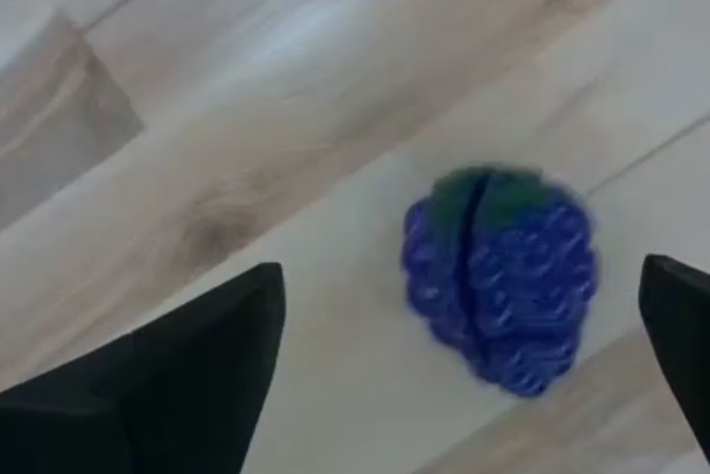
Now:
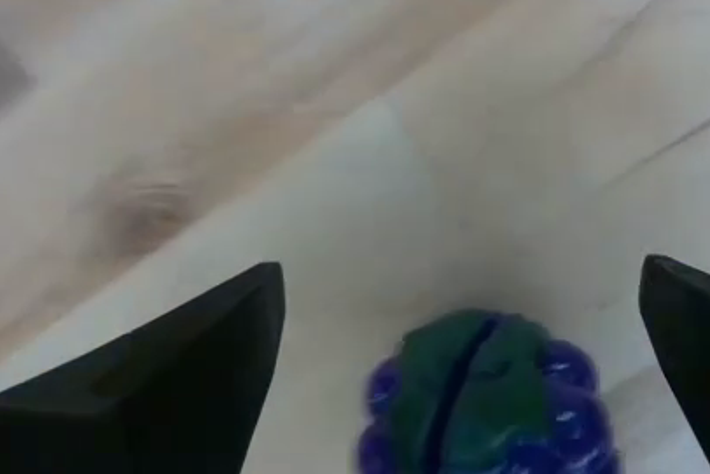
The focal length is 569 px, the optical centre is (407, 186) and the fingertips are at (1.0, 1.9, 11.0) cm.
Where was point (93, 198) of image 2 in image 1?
[181, 215]
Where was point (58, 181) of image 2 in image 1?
[155, 202]
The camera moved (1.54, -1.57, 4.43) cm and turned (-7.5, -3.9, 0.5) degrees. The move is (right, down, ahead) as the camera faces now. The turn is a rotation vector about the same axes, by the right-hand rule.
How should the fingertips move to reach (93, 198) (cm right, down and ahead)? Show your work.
Match in image 1: (181, 215)
Lens distortion: small
Without the rotation = (181, 215) rotated by (7.5, 3.9, -0.5) degrees = (224, 142)
Parallax in x = 224 - 93 = 131 px
Pixels from centre = 224 - 407 = -183 px
Depth = (focal length * move right - pixels from centre * move ahead) / parallax = (569 * 1.54 - (-183) * 4.43) / 131 = (876.26 - (-810.69)) / 131 = 1686.95 / 131 = 12.9 cm
Right of the camera = (x - centre x) * depth / focal length = (93 - 407) * 12.9 / 569 = -7.1 cm
Down from the camera = (y - centre y) * depth / focal length = (198 - 186) * 12.9 / 569 = 0.3 cm
From the fingertips = (right, down, depth) - fingertips = (-7.1, 0.3, 12.9) - (1.0, 1.9, 11.0) = (-8.1, -1.6, 1.9) cm
Would the fingertips close on that exact spot? no
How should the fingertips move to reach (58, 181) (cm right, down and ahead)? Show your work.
Match in image 1: (155, 202)
Lens distortion: small
Without the rotation = (155, 202) rotated by (7.5, 3.9, -0.5) degrees = (199, 130)
Parallax in x = 199 - 58 = 141 px
Pixels from centre = 199 - 407 = -208 px
Depth = (focal length * move right - pixels from centre * move ahead) / parallax = (569 * 1.54 - (-208) * 4.43) / 141 = (876.26 - (-921.44)) / 141 = 1797.7 / 141 = 12.7 cm
Right of the camera = (x - centre x) * depth / focal length = (58 - 407) * 12.7 / 569 = -7.8 cm
Down from the camera = (y - centre y) * depth / focal length = (181 - 186) * 12.7 / 569 = -0.1 cm
From the fingertips = (right, down, depth) - fingertips = (-7.8, -0.1, 12.7) - (1.0, 1.9, 11.0) = (-8.8, -2.0, 1.7) cm
Would the fingertips close on that exact spot? no
